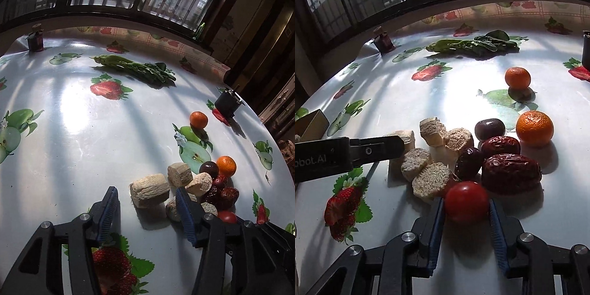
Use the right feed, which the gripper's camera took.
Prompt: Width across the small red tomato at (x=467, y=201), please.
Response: 2.7 cm.

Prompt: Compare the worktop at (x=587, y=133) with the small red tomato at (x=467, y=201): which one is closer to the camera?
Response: The small red tomato.

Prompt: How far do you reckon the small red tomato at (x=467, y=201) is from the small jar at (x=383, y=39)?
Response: 62.1 cm.

